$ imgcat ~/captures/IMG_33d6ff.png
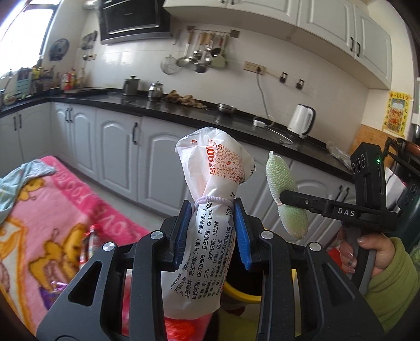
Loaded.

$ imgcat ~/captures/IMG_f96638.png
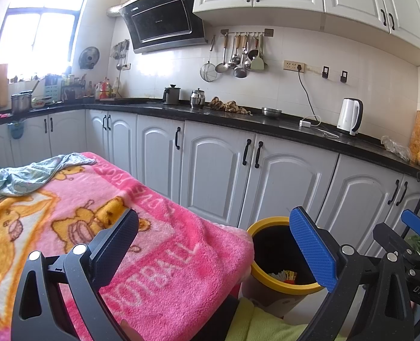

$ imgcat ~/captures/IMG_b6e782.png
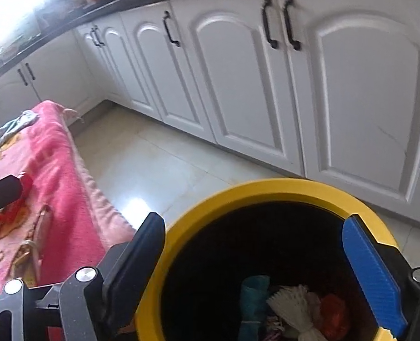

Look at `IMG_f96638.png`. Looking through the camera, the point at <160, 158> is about 114.2 cm away.
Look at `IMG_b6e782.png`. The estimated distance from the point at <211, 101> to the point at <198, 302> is 71.3 cm.
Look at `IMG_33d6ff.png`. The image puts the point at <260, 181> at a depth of 77.3 cm.
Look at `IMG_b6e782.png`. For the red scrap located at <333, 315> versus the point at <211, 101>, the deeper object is the point at <211, 101>.
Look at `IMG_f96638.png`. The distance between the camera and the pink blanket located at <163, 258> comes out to 29.6 cm.
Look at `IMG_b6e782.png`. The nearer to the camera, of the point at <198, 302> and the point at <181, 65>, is the point at <198, 302>.
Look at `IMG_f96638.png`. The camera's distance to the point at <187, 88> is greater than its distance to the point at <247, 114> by 35.2 cm.
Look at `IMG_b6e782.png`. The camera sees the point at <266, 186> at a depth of 33.3 cm.
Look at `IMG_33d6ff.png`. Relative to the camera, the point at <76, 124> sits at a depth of 90.2 cm.
